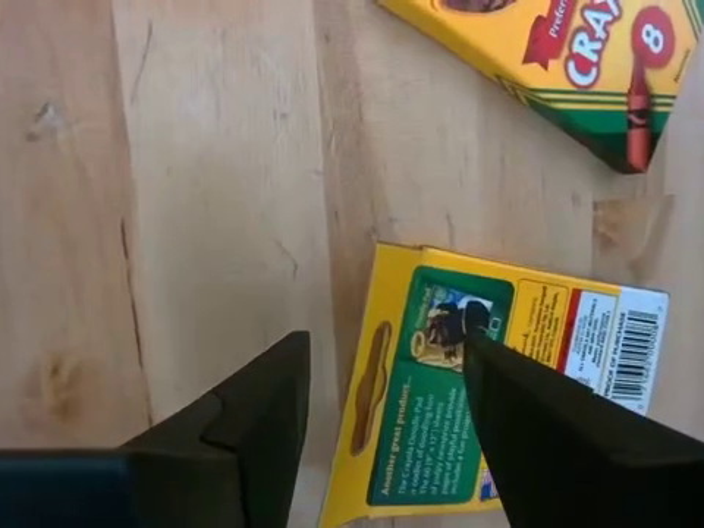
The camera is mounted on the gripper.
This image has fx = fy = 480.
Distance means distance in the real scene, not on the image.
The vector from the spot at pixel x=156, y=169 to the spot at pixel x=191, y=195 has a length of 0.9 cm.
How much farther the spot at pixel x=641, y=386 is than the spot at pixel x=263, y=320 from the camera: 3.9 cm.
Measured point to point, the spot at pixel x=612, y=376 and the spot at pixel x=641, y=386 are 1.4 cm apart.
